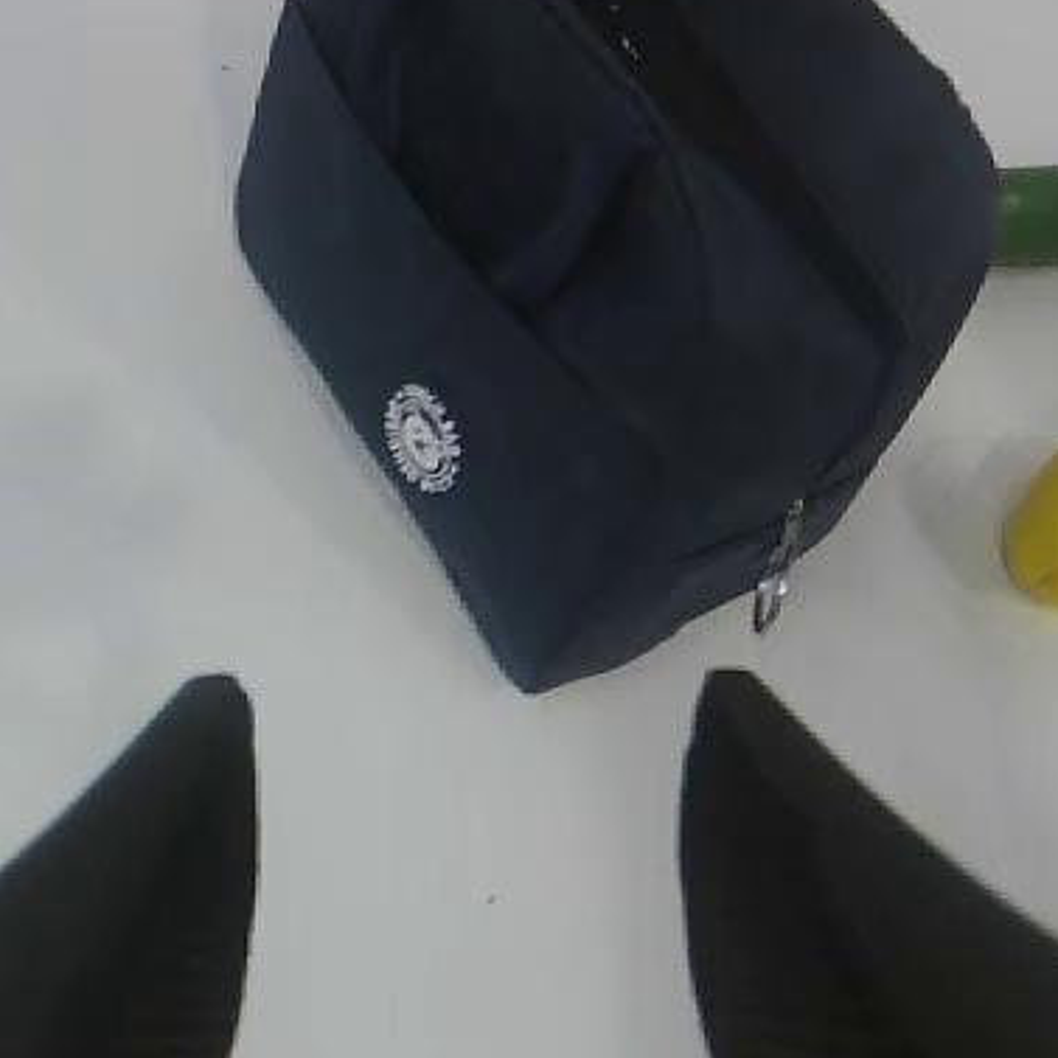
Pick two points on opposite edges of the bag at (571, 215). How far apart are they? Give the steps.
True span ~ 20.5 cm
Opposite edges: (323, 372), (884, 19)
Span in the image = sqrt((884 - 323)**2 + (372 - 19)**2) = 663 px
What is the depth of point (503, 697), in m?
0.440
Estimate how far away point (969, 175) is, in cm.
35.8
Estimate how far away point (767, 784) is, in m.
0.096
